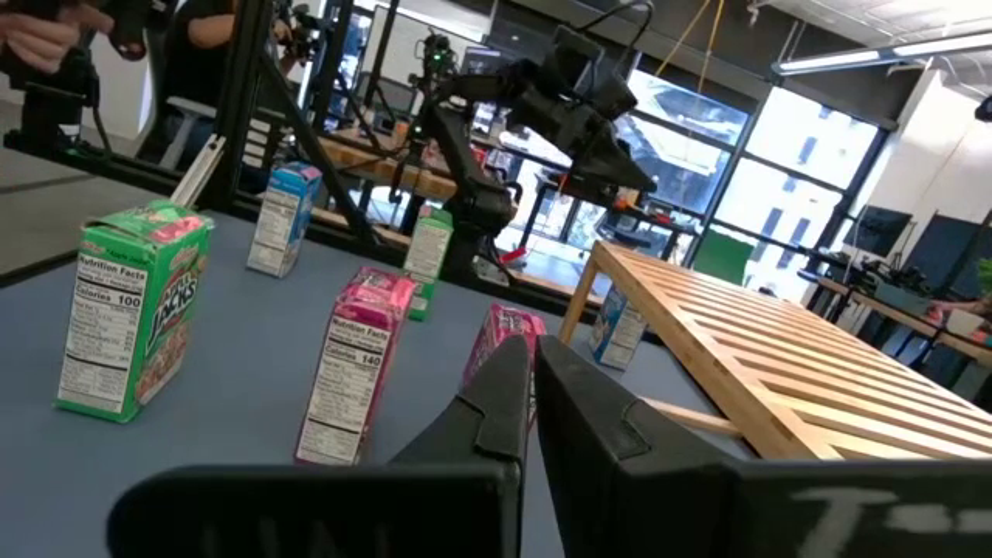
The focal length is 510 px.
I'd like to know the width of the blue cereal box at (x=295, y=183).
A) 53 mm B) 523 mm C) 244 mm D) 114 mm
A) 53 mm
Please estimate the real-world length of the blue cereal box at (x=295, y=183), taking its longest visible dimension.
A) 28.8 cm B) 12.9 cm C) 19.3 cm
B) 12.9 cm
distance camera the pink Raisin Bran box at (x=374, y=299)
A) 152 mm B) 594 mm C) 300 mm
C) 300 mm
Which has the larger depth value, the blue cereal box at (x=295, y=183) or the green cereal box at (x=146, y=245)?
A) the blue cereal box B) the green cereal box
A) the blue cereal box
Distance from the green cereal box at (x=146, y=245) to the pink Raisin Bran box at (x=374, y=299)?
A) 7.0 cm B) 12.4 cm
B) 12.4 cm
